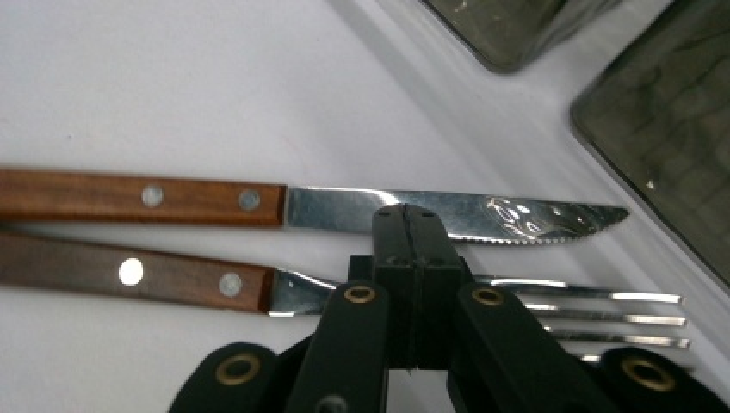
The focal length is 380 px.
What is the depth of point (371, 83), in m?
0.129
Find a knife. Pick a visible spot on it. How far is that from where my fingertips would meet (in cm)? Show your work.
Where the fingertips would meet: at (394, 228), depth ~ 11.2 cm
Knife: at (43, 195), depth ~ 10.5 cm
Forward = object depth - fingertip depth = 10.5 - 11.2 = -0.7 cm
Right of the fingertips ~ -10.0 cm
Down from the fingertips ~ -1.0 cm
Total distance = sqrt(forward**2 + right**2 + down**2) = sqrt((-0.7)**2 + (-10.0)**2 + (-1.0)**2) = 10.1 cm
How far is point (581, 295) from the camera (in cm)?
10.9
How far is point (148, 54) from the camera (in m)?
0.131
